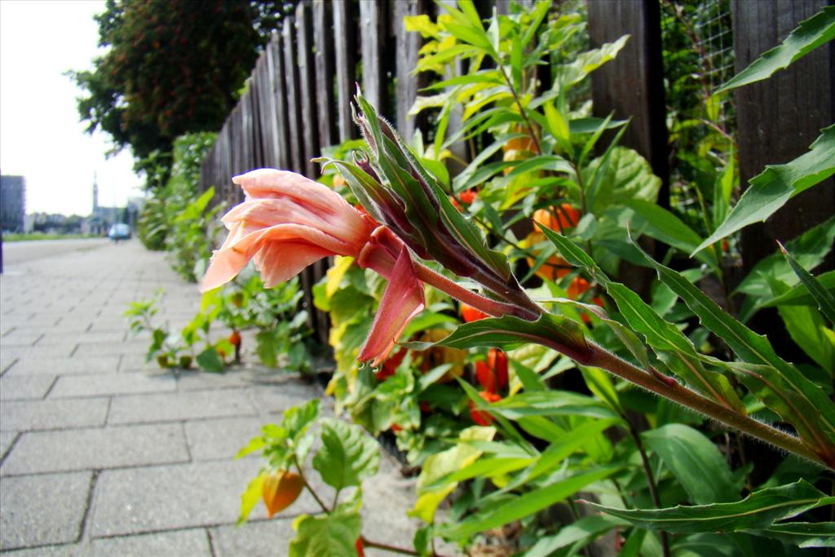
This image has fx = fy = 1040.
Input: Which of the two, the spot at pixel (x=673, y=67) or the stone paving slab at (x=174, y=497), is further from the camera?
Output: The stone paving slab at (x=174, y=497).
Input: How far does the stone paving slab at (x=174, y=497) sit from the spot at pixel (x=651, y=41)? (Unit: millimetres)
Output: Around 838 millimetres.
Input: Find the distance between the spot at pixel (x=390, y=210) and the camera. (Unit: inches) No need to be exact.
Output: Around 20 inches.
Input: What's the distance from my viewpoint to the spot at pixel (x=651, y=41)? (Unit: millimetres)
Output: Around 996 millimetres.
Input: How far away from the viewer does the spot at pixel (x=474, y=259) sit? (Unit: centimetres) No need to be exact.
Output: Around 51 centimetres.
